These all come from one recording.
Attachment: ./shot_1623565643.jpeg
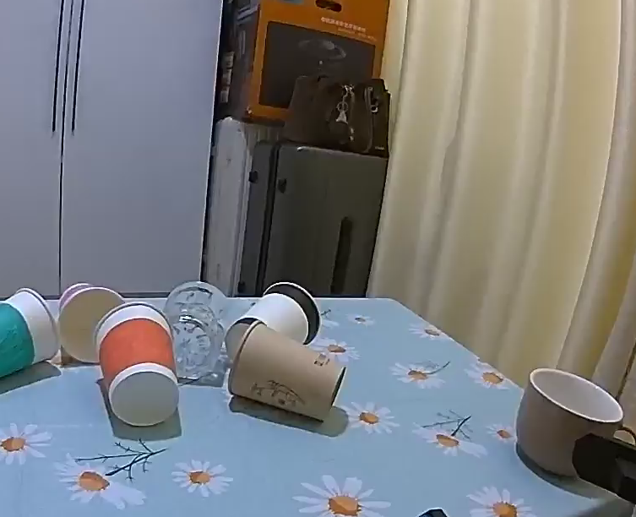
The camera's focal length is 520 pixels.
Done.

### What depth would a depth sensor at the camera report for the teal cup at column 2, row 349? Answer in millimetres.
380 millimeters

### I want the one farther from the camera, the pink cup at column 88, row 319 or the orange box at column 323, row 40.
the orange box

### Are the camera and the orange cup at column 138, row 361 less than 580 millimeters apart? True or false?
true

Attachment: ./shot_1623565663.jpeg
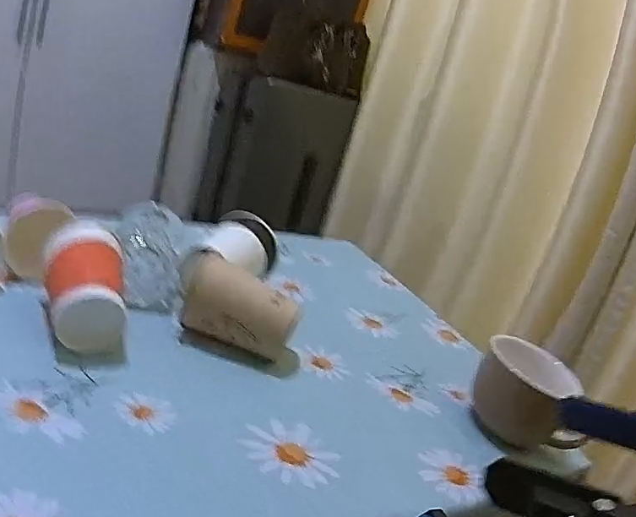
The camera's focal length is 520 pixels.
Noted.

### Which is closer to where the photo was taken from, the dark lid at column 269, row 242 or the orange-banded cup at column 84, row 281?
the orange-banded cup

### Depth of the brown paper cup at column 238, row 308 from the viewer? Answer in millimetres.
406 millimeters

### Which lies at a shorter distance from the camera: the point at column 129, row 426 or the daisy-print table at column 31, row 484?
the daisy-print table at column 31, row 484

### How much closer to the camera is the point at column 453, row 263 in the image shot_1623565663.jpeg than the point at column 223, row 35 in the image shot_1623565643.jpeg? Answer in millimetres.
422 millimeters

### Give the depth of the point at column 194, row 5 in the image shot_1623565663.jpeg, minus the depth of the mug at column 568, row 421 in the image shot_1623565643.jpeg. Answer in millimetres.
1201 millimeters

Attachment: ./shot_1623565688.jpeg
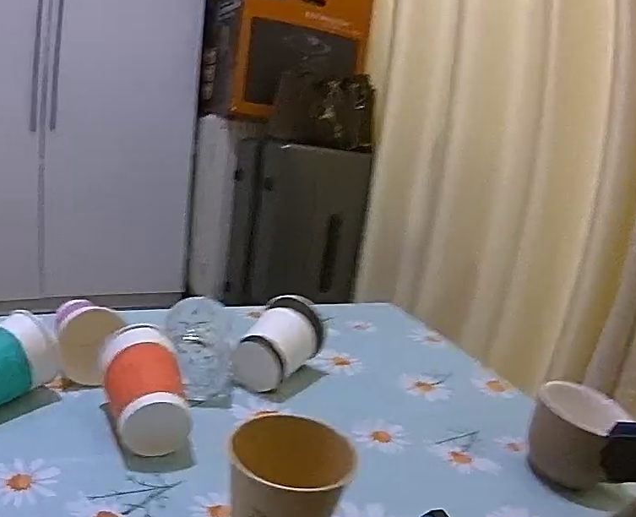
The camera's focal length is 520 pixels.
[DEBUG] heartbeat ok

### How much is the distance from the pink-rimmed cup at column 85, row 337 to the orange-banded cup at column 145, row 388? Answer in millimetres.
117 millimeters

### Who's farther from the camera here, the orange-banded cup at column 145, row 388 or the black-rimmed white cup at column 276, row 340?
the black-rimmed white cup

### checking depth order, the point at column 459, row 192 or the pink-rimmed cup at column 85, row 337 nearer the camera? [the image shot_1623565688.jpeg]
the pink-rimmed cup at column 85, row 337

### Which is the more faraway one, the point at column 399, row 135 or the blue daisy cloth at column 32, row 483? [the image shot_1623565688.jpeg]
the point at column 399, row 135

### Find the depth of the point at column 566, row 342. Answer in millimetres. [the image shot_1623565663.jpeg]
977 millimeters

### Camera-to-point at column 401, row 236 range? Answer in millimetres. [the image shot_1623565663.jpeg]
1400 millimeters

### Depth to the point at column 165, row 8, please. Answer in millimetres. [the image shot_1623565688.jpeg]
1559 millimeters

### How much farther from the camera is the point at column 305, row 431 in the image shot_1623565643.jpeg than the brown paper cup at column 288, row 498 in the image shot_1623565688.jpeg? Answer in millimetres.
190 millimeters

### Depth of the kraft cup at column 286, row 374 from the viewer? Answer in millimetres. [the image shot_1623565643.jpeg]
421 millimeters

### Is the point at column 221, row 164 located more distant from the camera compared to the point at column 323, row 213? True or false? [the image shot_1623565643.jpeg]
true

